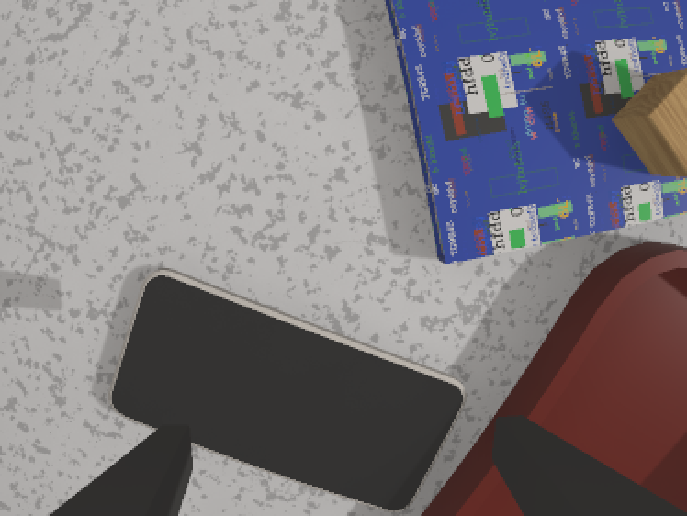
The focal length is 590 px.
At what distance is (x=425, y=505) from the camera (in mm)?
271

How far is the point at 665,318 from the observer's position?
0.853 feet

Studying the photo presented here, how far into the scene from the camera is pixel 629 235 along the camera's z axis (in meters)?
0.256

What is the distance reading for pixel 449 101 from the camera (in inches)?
8.93

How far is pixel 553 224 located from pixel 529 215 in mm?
12

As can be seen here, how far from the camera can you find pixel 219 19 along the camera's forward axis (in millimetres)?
230

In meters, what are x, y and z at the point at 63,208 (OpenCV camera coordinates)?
(-0.123, -0.023, 0.238)

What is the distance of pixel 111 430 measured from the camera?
255 millimetres

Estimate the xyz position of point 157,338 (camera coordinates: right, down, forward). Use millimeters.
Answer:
(-79, 34, 241)

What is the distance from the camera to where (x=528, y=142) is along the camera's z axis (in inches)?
9.10

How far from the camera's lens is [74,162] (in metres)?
0.236

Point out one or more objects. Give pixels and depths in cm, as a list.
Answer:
- block (673,123): 20.2 cm
- phone (283,392): 24.8 cm
- tray (662,421): 26.9 cm
- book (577,43): 22.6 cm
